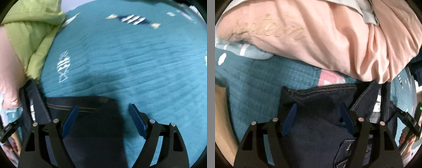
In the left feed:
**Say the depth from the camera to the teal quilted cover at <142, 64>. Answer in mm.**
131 millimetres

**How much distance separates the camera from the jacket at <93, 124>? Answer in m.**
0.122 metres

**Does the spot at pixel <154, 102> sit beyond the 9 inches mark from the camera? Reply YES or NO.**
NO

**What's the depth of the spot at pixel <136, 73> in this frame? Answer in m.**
0.130 metres

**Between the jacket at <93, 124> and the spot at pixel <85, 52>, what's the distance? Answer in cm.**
15.7 centimetres

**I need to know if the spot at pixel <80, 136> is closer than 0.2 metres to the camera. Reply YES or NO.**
YES

